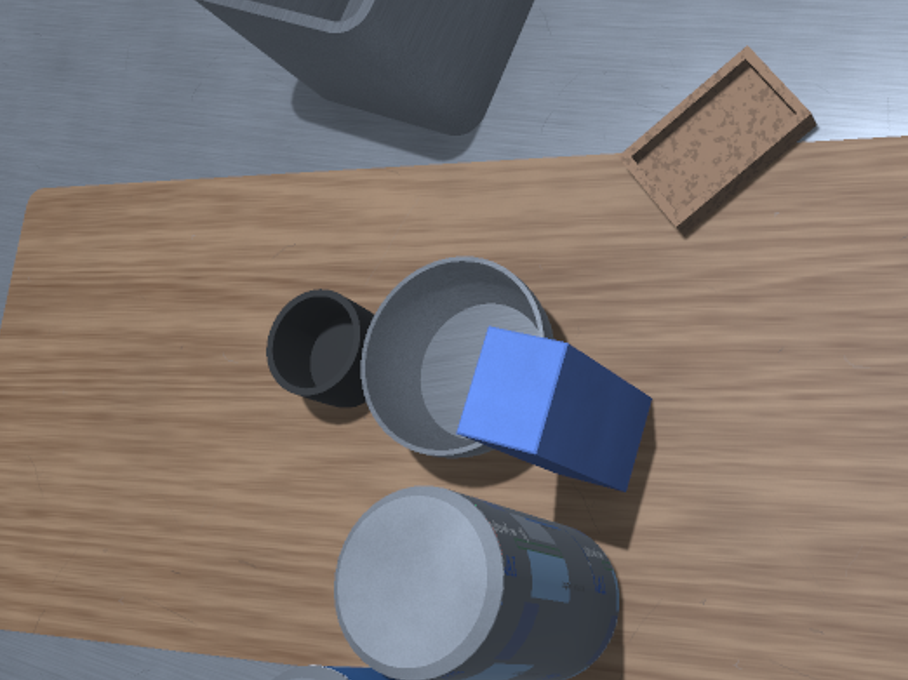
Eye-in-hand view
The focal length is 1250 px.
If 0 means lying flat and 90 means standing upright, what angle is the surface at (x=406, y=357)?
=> 62°
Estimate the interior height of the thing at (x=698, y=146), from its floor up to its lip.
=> 0.8 centimeters
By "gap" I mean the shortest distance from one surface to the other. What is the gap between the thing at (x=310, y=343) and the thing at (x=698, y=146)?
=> 13.7 centimeters
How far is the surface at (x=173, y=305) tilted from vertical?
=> 90°
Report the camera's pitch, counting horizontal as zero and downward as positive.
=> 59°
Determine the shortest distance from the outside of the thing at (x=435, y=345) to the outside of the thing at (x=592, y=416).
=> 0.4 centimeters
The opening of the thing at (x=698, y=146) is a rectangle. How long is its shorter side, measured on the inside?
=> 3.7 centimeters
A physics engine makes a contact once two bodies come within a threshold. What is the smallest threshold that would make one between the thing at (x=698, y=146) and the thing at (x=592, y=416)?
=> 7.4 centimeters
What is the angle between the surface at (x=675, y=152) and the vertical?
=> 90°
